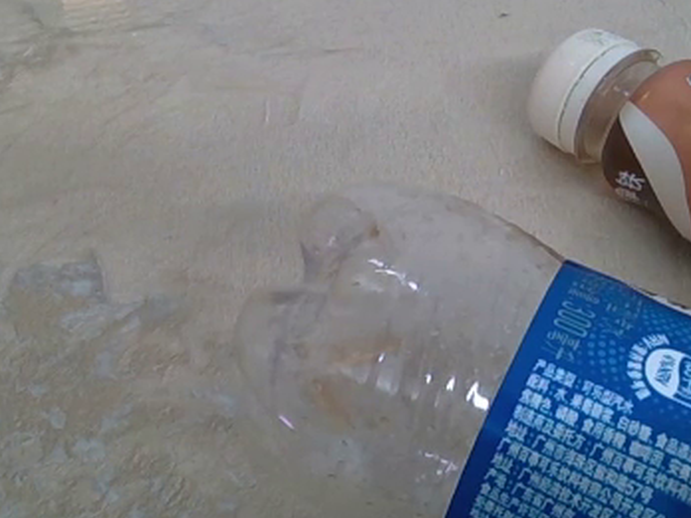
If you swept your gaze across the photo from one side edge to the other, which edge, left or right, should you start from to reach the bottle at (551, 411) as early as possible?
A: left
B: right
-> B: right
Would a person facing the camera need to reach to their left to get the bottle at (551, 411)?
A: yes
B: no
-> A: yes
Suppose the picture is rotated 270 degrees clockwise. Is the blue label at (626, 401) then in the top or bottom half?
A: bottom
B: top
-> B: top
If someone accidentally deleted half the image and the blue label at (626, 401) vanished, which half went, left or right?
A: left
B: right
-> B: right
